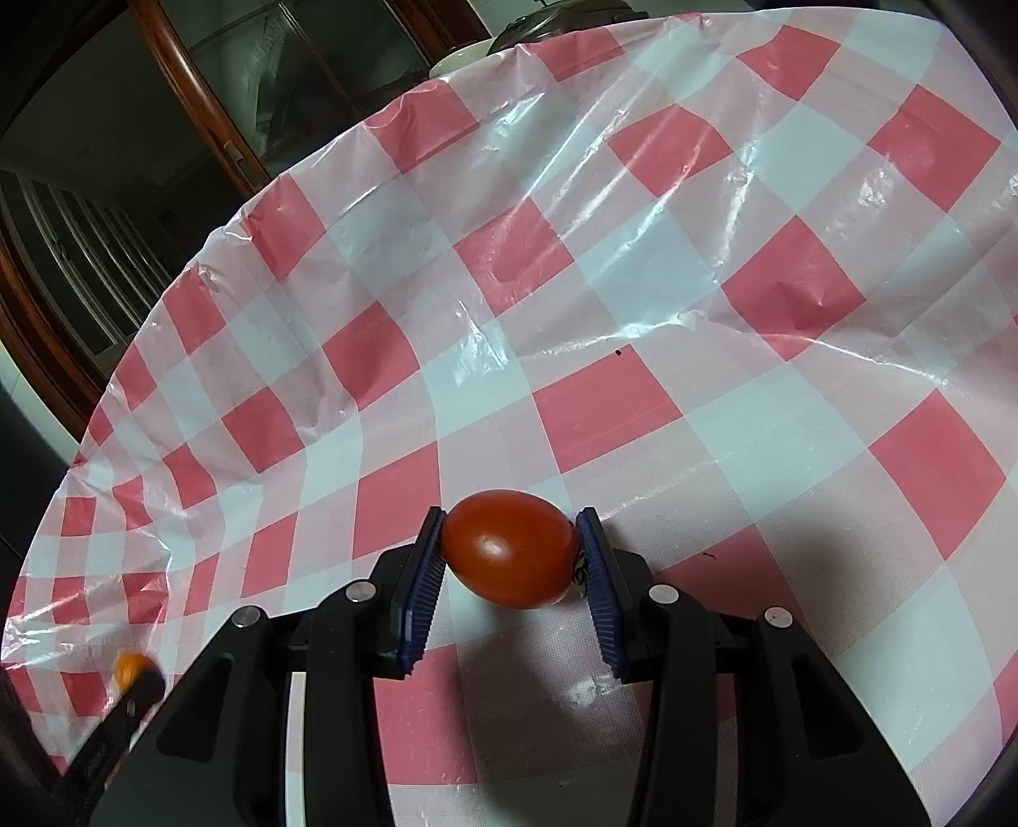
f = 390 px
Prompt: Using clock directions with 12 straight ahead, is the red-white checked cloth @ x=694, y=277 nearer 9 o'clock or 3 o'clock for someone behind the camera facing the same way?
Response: 3 o'clock

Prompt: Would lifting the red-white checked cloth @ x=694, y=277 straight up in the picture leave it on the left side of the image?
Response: no

